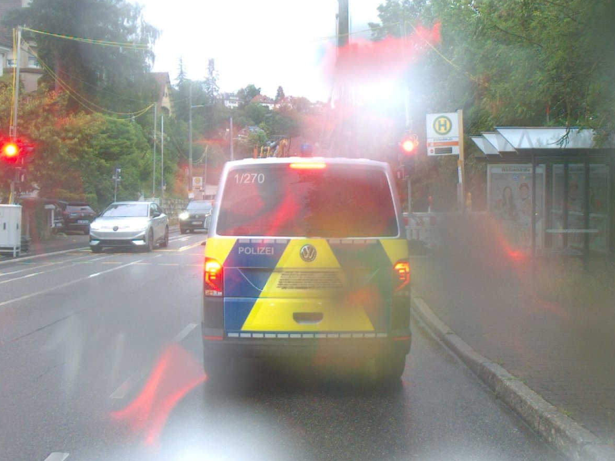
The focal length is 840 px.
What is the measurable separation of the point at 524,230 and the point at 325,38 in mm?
7499

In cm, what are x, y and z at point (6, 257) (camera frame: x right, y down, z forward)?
(-787, 69, 2188)

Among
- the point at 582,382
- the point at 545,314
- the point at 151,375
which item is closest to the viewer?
the point at 582,382

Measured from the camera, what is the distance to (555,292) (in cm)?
1290

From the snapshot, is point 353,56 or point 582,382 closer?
point 582,382

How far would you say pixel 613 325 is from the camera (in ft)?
34.0

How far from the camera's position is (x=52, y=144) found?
27987 millimetres

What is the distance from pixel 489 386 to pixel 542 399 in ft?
3.37

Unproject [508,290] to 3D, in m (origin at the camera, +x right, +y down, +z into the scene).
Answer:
(3.39, 0.96, 14.31)

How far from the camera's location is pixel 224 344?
22.7 feet

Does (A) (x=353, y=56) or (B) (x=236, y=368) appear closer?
(B) (x=236, y=368)

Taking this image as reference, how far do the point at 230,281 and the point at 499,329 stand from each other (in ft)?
14.4

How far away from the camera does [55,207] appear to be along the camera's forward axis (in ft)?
112

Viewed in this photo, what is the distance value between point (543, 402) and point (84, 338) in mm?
5585

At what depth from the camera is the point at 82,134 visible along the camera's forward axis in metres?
30.0

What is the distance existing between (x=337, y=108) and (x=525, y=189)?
3955 centimetres

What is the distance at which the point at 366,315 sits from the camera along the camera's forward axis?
703 cm

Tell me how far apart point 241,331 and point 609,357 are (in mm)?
3602

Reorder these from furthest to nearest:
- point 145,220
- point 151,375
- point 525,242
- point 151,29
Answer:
point 151,29 > point 145,220 > point 525,242 > point 151,375

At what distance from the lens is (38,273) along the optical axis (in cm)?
1775

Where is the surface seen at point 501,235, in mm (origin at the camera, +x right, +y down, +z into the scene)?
(4405, 111, 19238)

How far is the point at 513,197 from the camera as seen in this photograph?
62.8 feet

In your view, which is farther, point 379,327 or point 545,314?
point 545,314
